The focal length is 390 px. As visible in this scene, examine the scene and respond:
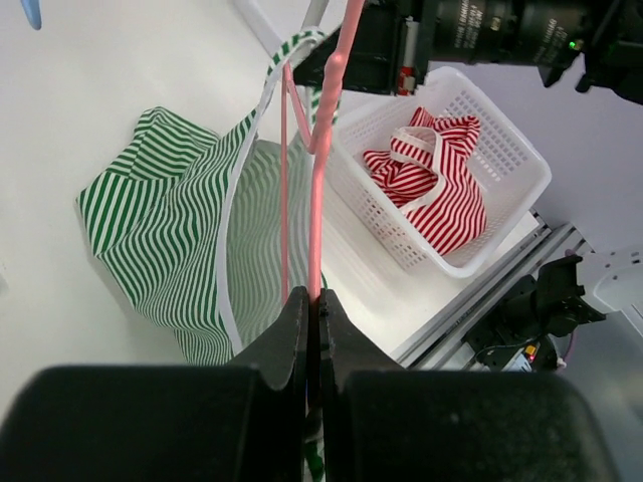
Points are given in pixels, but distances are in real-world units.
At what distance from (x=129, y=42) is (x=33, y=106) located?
0.17m

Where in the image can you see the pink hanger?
[320, 192]

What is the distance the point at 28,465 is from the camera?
29mm

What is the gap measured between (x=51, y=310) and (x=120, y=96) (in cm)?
29.9

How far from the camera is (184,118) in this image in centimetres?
54.6

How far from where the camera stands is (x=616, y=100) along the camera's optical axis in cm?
65.4

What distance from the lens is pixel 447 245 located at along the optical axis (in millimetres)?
552

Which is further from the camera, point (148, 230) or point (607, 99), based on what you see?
point (607, 99)

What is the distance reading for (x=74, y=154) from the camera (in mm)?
468

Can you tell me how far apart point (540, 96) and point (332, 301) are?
0.80 meters

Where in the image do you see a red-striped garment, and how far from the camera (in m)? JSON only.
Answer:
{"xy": [433, 196], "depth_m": 0.528}

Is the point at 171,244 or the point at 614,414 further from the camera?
the point at 614,414

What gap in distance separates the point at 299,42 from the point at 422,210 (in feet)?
1.02

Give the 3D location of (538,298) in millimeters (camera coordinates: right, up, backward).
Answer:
(297, -75, -537)

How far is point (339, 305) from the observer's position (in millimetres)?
119

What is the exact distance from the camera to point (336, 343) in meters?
0.09

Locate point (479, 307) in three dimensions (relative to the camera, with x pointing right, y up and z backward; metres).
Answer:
(0.244, -0.099, -0.609)

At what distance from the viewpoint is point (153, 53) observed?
57.6cm

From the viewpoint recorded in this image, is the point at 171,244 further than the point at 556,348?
No
